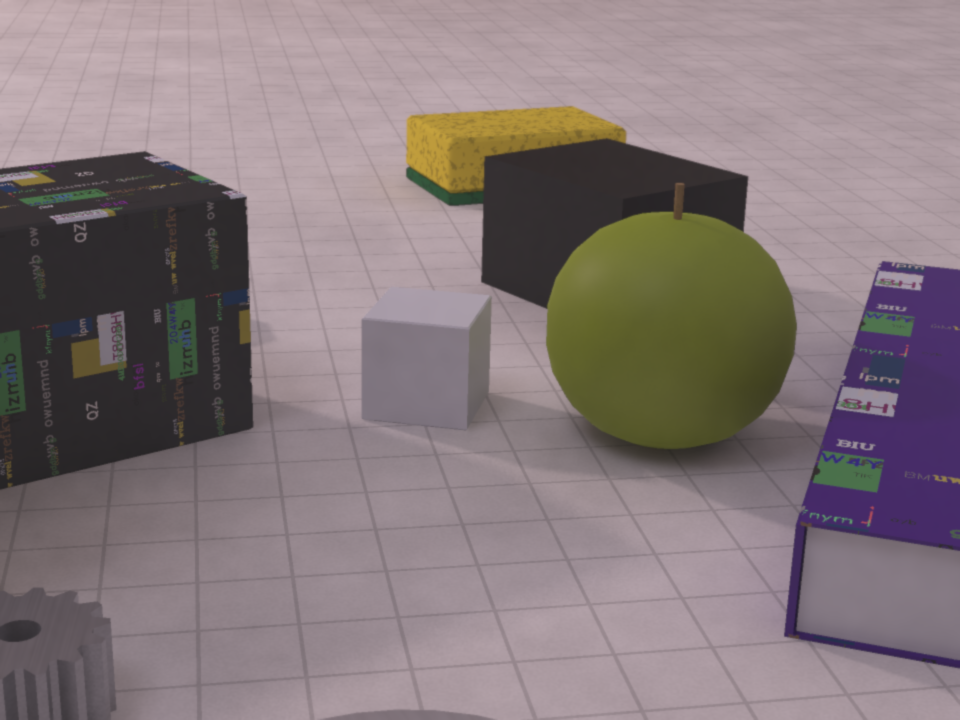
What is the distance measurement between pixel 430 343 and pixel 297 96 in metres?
0.537

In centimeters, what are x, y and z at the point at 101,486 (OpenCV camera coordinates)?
(-10.3, 3.5, 42.1)

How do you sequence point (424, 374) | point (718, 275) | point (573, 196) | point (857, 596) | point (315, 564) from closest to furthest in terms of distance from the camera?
point (857, 596)
point (315, 564)
point (718, 275)
point (424, 374)
point (573, 196)

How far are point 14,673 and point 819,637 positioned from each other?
0.176 metres

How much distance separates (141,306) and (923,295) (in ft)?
0.825

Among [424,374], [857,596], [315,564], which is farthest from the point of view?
[424,374]

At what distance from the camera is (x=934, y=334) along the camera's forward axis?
467mm

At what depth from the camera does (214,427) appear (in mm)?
452

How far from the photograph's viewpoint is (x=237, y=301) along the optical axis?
1.456 feet

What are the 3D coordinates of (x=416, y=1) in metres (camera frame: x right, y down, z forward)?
(-0.058, -0.328, 1.408)

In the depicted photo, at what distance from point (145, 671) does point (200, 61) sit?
798 millimetres

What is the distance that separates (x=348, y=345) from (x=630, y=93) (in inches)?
20.29

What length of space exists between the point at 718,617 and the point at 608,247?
0.118m

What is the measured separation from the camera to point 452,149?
0.705 m

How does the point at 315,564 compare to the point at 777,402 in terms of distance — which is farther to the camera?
the point at 777,402

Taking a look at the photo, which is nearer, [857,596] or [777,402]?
[857,596]

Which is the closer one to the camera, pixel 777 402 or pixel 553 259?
pixel 777 402

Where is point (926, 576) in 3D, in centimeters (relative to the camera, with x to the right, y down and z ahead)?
(9.9, 4.8, 34.0)

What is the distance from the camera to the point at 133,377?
0.431m

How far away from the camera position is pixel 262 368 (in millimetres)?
509

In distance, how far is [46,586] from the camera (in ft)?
1.206

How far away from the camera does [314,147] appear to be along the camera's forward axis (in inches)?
32.46

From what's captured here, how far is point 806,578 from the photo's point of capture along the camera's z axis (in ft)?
1.148
